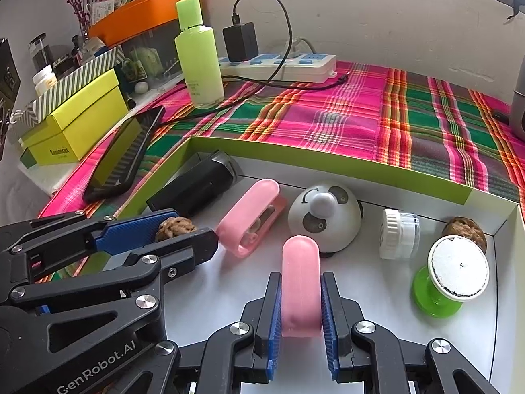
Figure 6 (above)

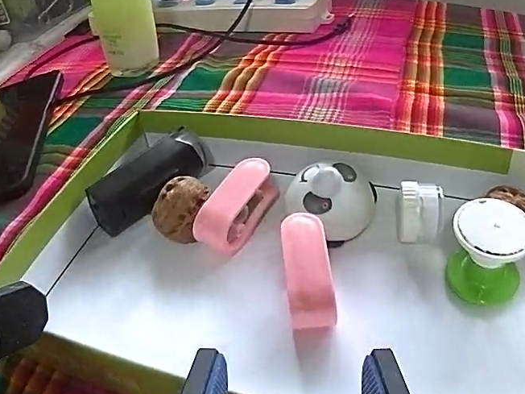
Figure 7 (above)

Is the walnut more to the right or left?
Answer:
left
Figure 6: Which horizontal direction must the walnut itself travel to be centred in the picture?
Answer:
left
